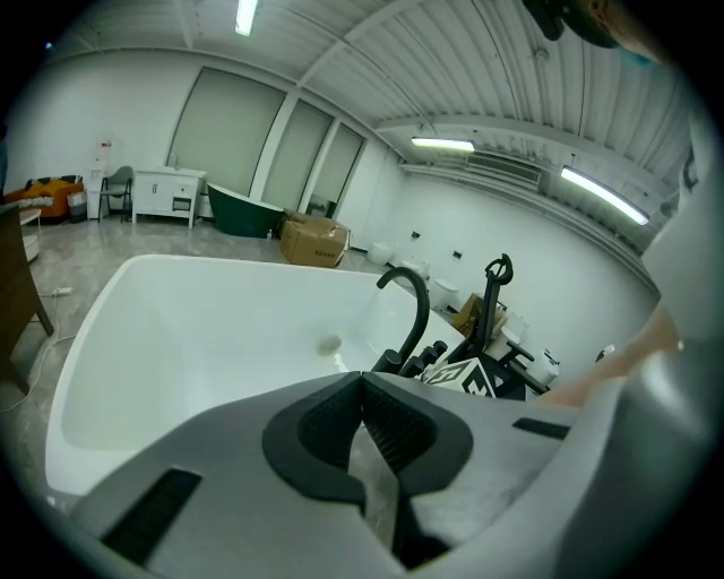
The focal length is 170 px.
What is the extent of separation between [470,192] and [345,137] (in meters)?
2.891

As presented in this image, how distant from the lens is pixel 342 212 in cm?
376.9

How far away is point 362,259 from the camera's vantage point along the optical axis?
158.21 inches

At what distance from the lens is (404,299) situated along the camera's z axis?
45.67 inches

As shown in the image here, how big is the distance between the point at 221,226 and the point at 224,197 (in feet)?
1.569

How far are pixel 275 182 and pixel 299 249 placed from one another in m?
1.801

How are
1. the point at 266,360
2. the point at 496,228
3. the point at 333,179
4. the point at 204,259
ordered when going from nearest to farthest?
the point at 204,259 < the point at 266,360 < the point at 496,228 < the point at 333,179

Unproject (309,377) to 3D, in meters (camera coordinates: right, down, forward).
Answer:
(-0.279, 0.476, 0.847)

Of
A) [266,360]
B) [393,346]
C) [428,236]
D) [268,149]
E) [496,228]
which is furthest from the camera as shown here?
[428,236]

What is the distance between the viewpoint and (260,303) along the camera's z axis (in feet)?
2.506

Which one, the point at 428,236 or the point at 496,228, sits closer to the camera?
the point at 496,228

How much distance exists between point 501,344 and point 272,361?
302.3 centimetres

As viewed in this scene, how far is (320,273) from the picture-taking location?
3.014 ft

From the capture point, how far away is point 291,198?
3.088 m

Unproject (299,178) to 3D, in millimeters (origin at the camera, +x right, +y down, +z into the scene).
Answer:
(-1227, -2228, 2946)

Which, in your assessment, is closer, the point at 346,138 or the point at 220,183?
the point at 220,183

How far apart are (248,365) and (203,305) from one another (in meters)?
0.376

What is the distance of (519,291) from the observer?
2.397 meters

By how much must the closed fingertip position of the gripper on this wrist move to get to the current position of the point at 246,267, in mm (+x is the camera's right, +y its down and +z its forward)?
(-520, -153, 567)

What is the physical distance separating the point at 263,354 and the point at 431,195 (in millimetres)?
4457

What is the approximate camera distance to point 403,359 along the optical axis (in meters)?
0.321

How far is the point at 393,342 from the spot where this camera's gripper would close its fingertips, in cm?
109.5

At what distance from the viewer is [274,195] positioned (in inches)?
112.29

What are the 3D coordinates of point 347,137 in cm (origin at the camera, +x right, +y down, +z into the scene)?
(-27.8, -326.5, 293.6)

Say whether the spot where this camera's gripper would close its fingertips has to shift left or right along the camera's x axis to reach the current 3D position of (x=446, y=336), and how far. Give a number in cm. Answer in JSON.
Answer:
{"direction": "right", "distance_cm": 50.1}

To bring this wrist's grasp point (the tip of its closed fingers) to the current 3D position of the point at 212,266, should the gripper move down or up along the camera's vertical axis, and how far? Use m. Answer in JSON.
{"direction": "up", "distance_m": 0.151}

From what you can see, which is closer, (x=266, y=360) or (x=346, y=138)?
(x=266, y=360)
